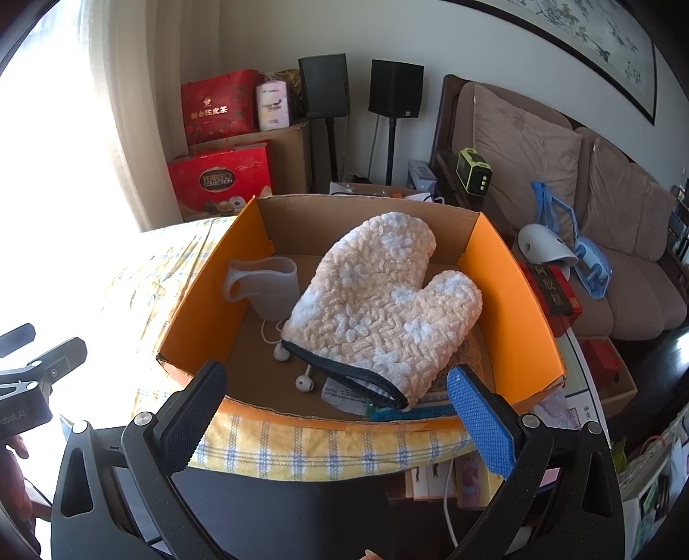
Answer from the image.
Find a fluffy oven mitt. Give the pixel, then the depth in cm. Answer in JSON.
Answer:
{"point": [379, 310], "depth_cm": 24.0}
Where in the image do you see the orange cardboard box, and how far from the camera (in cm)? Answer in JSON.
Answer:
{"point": [512, 297], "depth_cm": 22.2}
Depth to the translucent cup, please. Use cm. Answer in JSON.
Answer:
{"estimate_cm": 24.8}
